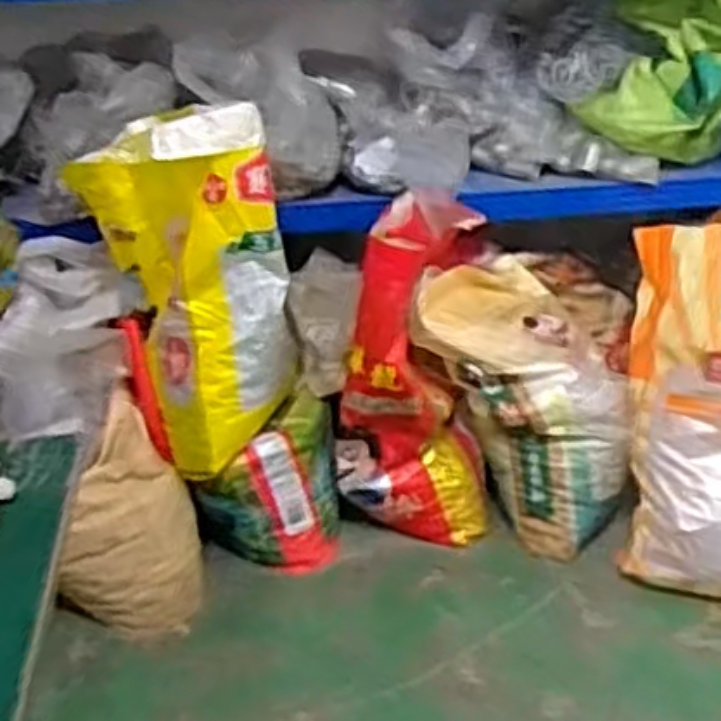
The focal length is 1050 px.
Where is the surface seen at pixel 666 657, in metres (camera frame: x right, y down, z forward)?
(0.485, 0.464, 1.748)

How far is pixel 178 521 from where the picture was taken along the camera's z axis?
5.936 feet

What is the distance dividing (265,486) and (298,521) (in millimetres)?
111

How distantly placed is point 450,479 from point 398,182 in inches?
21.69

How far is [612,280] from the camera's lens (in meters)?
2.228

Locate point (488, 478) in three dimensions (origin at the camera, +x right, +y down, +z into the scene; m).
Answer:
(0.235, 0.210, 1.988)

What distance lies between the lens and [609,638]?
1795mm

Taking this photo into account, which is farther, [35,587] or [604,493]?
[604,493]

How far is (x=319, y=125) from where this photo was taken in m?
1.909

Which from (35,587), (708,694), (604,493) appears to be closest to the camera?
(35,587)

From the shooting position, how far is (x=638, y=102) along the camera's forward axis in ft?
6.464

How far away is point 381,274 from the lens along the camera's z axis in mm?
1719

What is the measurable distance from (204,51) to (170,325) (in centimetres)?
48.4

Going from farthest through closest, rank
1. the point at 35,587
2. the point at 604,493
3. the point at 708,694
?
the point at 604,493 → the point at 708,694 → the point at 35,587

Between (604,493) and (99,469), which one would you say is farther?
(604,493)

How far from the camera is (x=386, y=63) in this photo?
6.226 feet

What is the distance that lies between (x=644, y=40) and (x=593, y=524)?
92.2cm

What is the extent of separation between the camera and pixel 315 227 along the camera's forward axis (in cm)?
193.9

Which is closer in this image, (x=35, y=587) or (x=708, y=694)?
(x=35, y=587)

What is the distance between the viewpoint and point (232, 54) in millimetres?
1802

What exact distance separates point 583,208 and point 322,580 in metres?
0.829

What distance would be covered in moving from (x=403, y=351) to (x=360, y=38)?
22.26 inches

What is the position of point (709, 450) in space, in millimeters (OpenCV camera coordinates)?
(577, 143, 1780)
